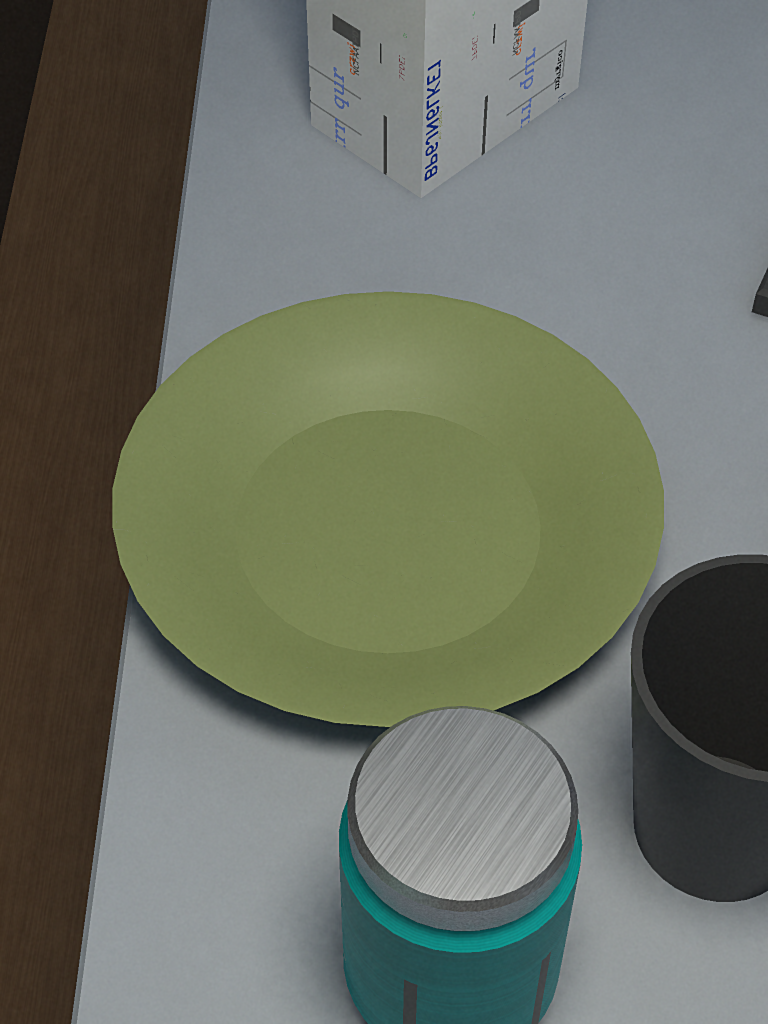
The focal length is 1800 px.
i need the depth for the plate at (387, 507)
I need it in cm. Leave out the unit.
63.4
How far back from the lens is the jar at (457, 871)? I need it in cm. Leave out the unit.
44.2
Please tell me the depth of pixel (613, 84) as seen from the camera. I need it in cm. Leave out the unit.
78.1
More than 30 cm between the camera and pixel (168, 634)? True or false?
True
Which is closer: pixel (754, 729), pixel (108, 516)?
pixel (754, 729)
